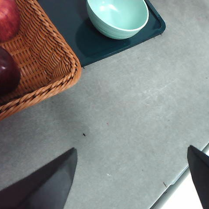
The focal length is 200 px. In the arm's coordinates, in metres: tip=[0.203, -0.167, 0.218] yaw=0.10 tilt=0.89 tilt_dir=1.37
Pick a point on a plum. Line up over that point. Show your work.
Plum: at (3, 72)
Where the gripper would land: (87, 184)
Error right in the picture: about -0.124 m
Error up in the picture: about 0.116 m
Picture right, in the arm's axes = (cos(yaw), sin(yaw)) = (cos(0.10), sin(0.10)) = (0.995, 0.100)
Picture up, in the arm's axes = (-sin(yaw), cos(yaw)) = (-0.100, 0.995)
Move = error right * picture right + error up * picture up = -0.124 * (0.995, 0.100) + 0.116 * (-0.100, 0.995) = (-0.135, 0.103) m
Target = tip + move = (0.203, -0.167) + (-0.135, 0.103) = (0.068, -0.064) m
Length of the move = sqrt((-0.135)^2 + 0.103^2) = 0.170 m
Lined up already (within 0.02 m)? 0.170 >= 0.02, so no
